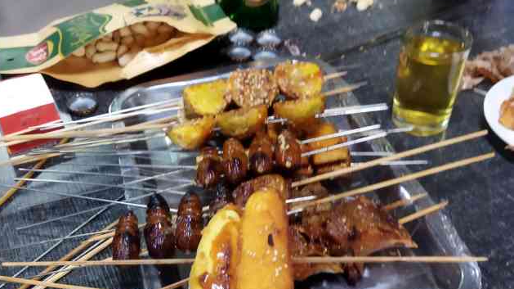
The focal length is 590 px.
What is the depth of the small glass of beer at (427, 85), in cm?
53.1
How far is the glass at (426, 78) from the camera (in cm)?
53.1
